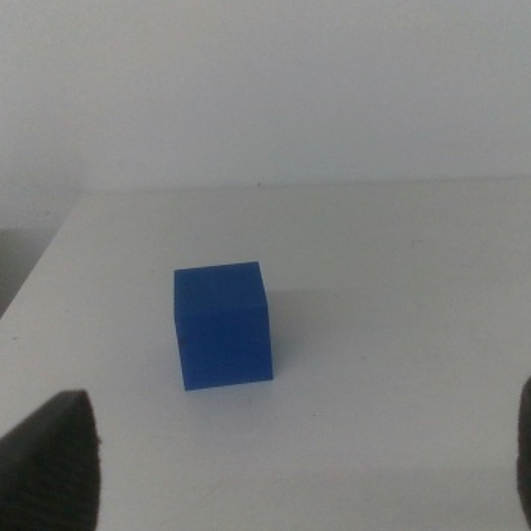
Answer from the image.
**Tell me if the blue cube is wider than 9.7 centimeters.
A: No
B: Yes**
A

